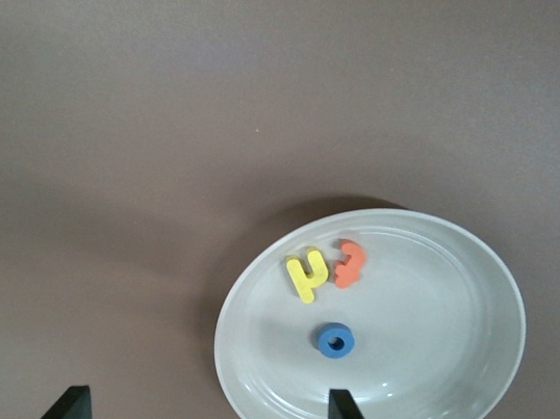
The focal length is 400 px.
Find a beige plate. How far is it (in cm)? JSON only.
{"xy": [446, 344], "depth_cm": 27.7}
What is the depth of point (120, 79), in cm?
23.4
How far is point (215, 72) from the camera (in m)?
0.229
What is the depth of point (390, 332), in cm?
27.8
